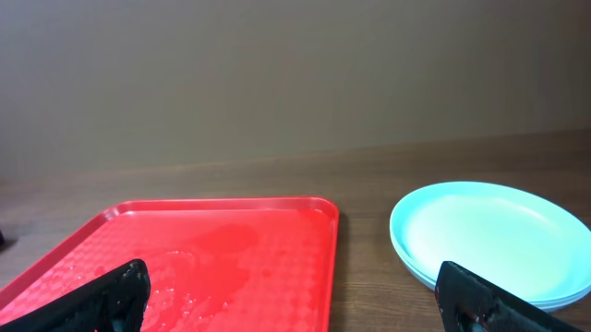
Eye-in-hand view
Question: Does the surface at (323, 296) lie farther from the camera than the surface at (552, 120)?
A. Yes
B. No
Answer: B

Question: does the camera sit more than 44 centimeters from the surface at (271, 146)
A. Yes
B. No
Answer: A

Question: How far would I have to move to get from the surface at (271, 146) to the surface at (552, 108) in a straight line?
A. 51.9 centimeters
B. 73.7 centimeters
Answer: A

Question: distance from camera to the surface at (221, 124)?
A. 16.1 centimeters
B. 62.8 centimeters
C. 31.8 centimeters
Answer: B

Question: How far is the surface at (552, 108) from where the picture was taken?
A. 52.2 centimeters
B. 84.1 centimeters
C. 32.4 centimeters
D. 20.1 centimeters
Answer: A

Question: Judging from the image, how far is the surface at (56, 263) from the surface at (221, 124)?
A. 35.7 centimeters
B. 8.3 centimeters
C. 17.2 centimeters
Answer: A

